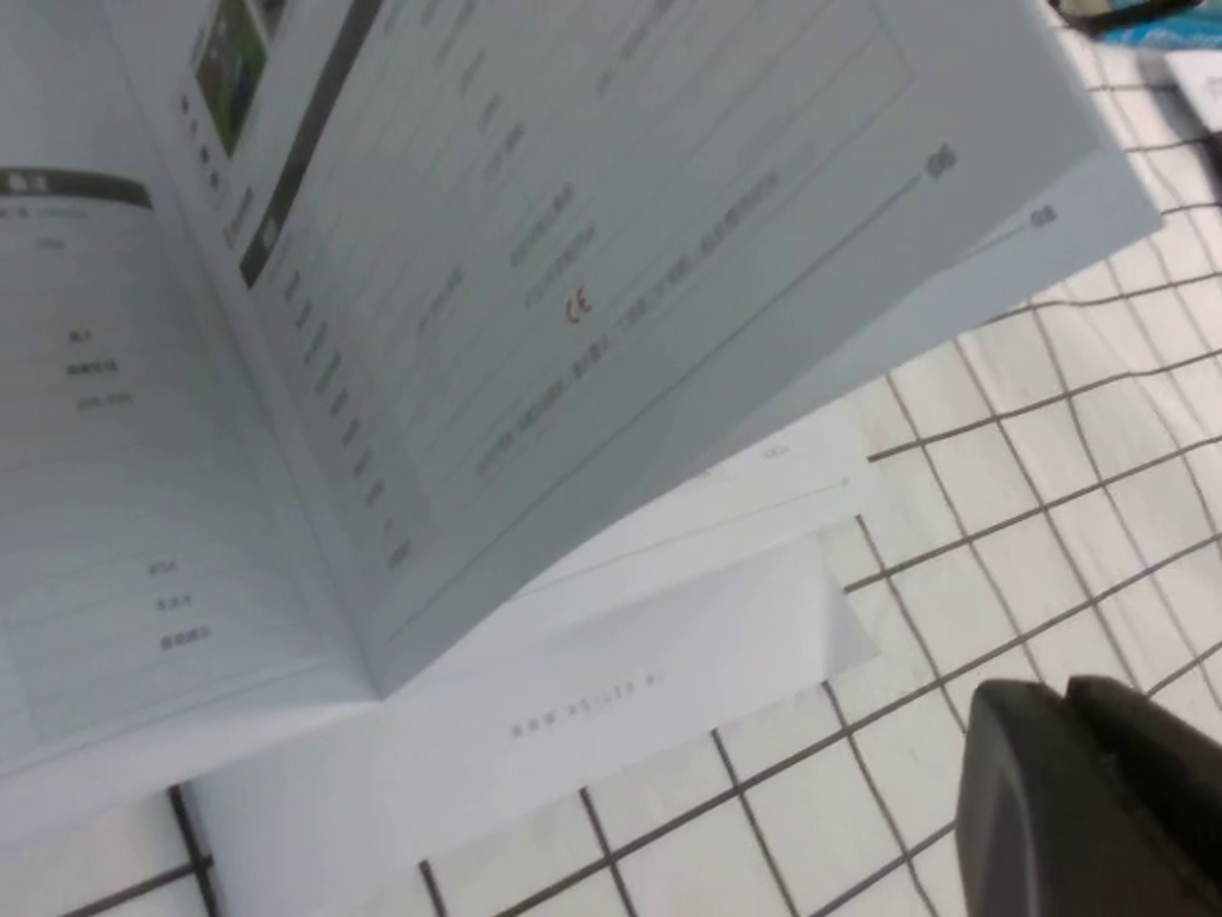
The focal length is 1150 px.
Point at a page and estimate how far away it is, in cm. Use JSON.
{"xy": [316, 822], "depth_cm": 26.5}
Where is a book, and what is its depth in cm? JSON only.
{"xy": [396, 295], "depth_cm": 23.7}
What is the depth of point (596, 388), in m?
0.201
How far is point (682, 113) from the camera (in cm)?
17.4
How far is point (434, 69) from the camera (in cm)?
21.1
